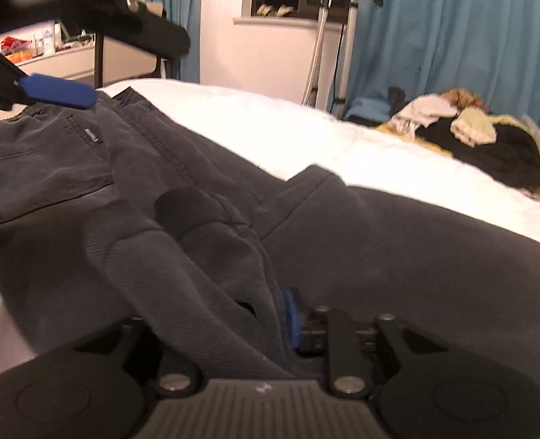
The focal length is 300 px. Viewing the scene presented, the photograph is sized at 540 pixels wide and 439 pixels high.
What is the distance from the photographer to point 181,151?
25.1cm

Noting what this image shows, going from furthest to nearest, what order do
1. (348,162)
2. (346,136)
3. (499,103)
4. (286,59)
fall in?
(286,59)
(499,103)
(346,136)
(348,162)

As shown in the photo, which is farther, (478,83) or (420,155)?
(478,83)

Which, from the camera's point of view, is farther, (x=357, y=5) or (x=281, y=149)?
(x=357, y=5)

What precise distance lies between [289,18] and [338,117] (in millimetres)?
726

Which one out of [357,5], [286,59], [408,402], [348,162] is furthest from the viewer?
[286,59]

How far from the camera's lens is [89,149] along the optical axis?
25.1 cm

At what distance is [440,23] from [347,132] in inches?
43.67

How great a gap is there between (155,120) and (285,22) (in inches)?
56.81

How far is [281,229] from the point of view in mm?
200

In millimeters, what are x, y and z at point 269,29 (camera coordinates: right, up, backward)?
(1, 1054, -1401)

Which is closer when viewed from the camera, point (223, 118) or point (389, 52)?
point (223, 118)

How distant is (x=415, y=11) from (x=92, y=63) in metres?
1.50

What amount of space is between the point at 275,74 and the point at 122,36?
5.323ft

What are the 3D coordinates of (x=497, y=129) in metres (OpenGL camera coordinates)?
(0.787, 0.316, -0.764)

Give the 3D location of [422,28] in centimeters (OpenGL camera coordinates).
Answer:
(68.9, 86.8, -99.9)

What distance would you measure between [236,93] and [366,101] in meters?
0.89

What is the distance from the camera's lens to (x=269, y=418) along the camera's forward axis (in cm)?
4.7

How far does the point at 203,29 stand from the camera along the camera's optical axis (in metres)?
1.57

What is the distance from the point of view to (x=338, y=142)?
39.2 centimetres

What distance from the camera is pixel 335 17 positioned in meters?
1.03

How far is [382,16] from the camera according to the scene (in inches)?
41.09

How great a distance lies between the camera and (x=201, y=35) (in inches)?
62.85
